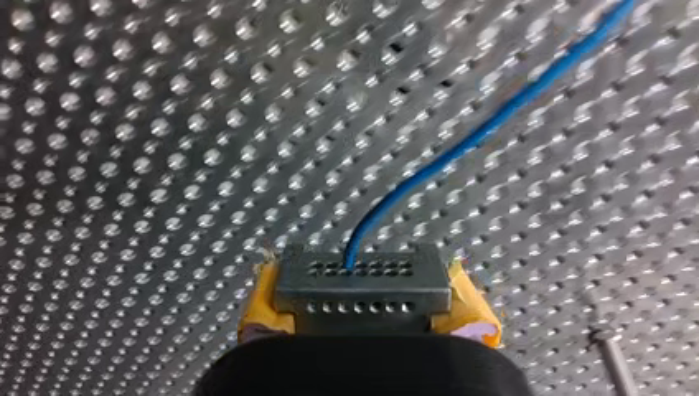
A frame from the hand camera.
Depth to the perforated table near 124,165, please.
0.264 metres
For this image, is the spot at 432,377 less than 0.1 metres away from the camera? Write 1 for yes and 0 for no.
1
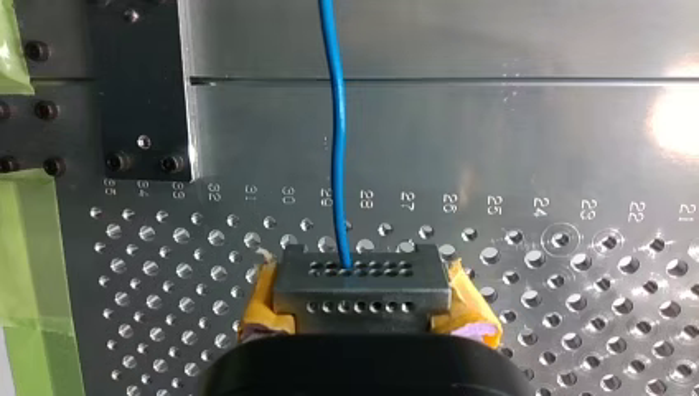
Depth to the smooth metal strip near 493,124, please.
0.221 metres
For this image, is the spot at 155,228 less than 0.6 metres away from the camera? Write 1 for yes and 0 for no.
1
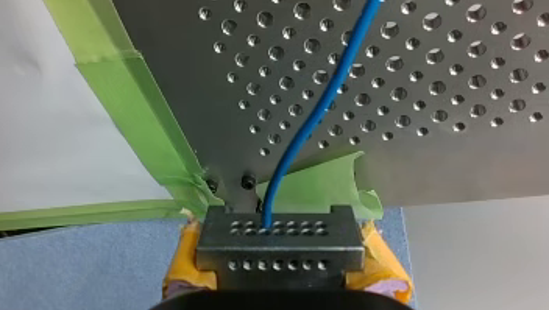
Depth to the perforated table near 443,69, please.
0.254 metres
For this image, is the spot at 534,276 less than 0.3 metres away from the camera? Write 1 for yes and 0 for no.
0
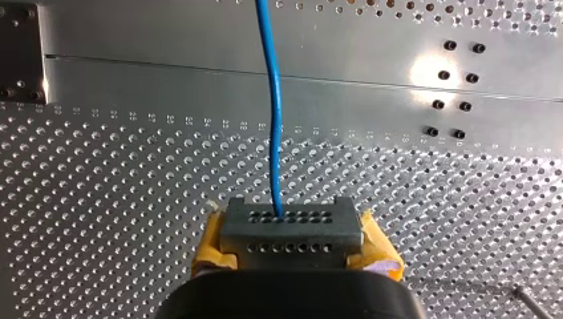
Depth to the spot at 100,39, please.
0.410 metres
For this image, is the spot at 178,17 less than 0.9 metres away from the camera? Write 1 for yes and 0 for no.
1
